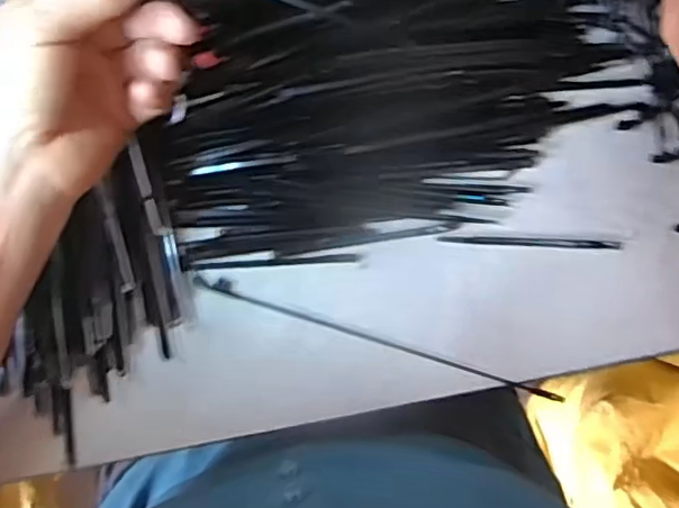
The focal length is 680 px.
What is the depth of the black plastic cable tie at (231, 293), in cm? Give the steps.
Edge pixels: (195, 276), (563, 401)
True span ~ 20.3 cm
Span in pixels = sqrt((563 - 195)**2 + (401 - 276)**2) = 389 px
Distance = focal length * true span / span in pixels = 680 * 20.3 / 389 = 35.5 cm
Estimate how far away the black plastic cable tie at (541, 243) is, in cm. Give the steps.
Edge pixels: (439, 237), (622, 245)
True span ~ 9.8 cm
Span in pixels = sqrt((622 - 439)**2 + (245 - 237)**2) = 183 px
Distance = focal length * true span / span in pixels = 680 * 9.8 / 183 = 36.4 cm
